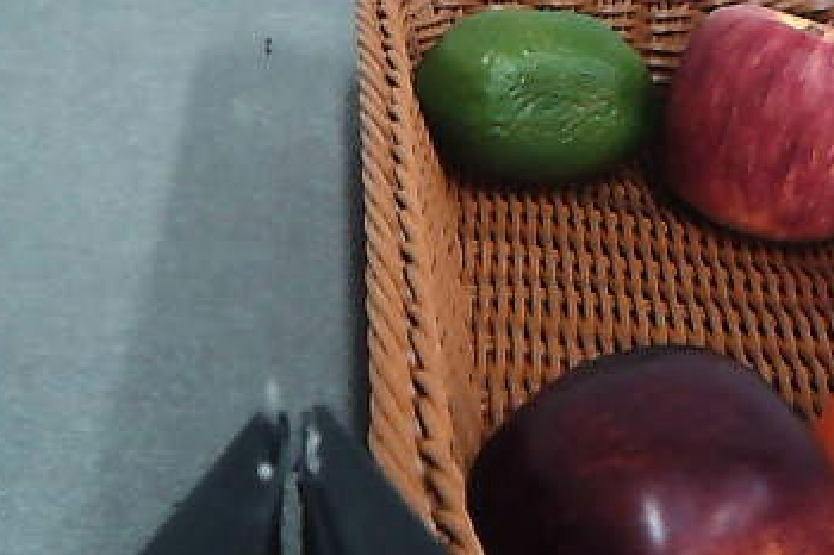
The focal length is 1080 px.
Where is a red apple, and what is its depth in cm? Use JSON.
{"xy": [787, 122], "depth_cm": 32.1}
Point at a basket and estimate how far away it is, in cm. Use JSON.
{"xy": [501, 284], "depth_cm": 32.4}
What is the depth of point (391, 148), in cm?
28.5
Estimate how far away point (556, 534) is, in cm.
19.7
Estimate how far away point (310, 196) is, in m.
0.37
